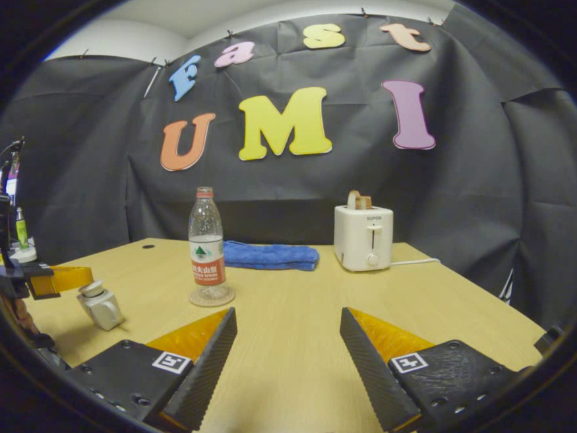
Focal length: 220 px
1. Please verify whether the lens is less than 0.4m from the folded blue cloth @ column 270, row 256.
No.
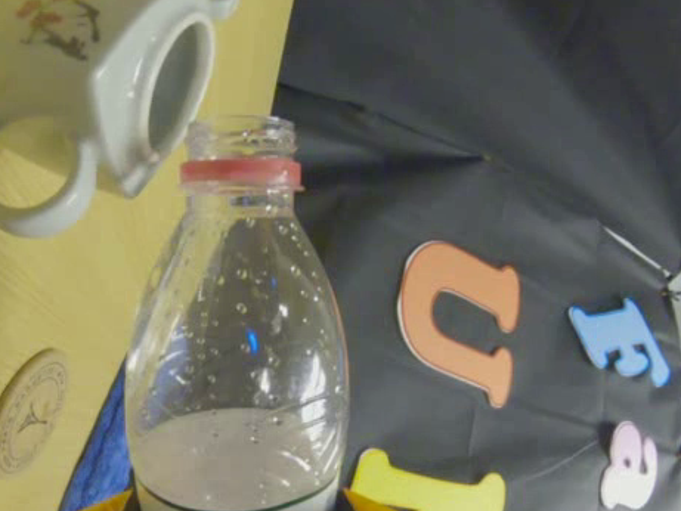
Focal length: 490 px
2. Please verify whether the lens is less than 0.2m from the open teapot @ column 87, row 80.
Yes.
